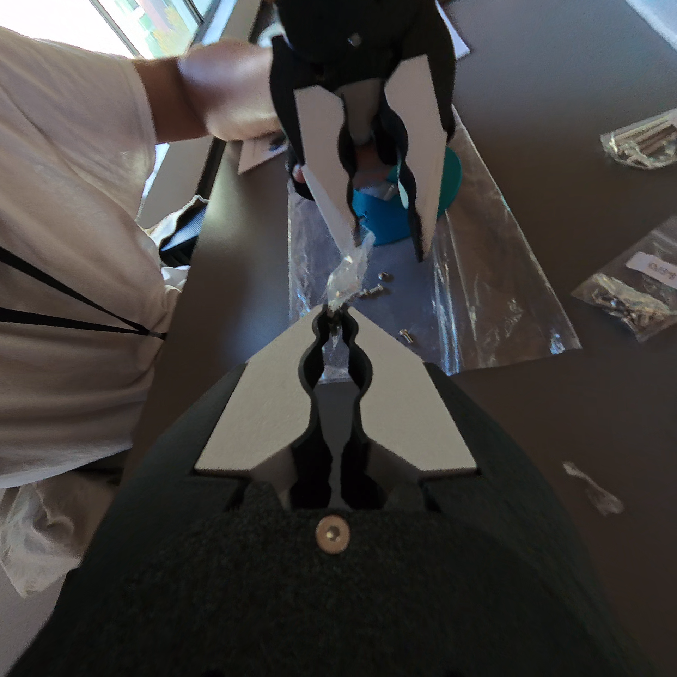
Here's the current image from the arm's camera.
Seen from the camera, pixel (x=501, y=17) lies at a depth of 28.6 centimeters.
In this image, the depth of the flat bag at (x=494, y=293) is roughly 17.5 centimeters.
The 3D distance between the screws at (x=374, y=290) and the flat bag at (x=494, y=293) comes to 7.8 centimeters.
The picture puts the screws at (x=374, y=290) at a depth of 21.1 centimeters.
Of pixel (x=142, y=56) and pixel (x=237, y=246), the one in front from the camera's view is pixel (x=237, y=246).
